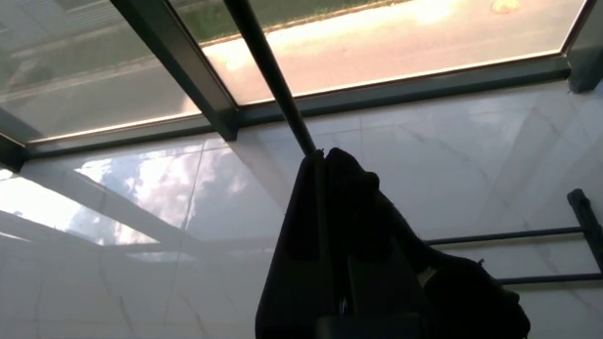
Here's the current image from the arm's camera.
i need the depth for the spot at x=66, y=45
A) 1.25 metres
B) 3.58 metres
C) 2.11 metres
A
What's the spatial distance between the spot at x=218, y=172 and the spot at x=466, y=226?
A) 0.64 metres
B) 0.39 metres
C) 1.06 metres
C
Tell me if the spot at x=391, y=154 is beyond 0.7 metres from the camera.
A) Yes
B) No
A
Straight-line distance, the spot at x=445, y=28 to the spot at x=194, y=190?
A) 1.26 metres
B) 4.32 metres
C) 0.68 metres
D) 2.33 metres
A
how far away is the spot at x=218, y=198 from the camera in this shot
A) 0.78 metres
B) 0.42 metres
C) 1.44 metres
C
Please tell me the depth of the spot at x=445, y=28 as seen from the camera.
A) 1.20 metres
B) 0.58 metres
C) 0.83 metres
A
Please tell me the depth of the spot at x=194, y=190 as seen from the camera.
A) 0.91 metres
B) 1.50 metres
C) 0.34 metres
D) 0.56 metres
B
